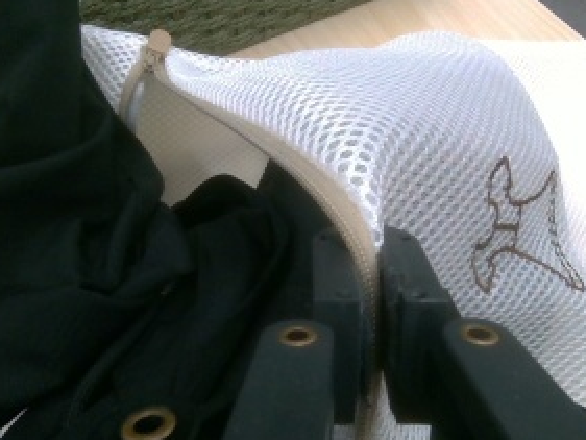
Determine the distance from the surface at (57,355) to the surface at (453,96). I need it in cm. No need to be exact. ~14 cm
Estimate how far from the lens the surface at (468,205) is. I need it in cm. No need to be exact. ~13 cm
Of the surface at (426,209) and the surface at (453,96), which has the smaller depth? The surface at (426,209)
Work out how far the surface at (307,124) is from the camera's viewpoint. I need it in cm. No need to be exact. ~11 cm
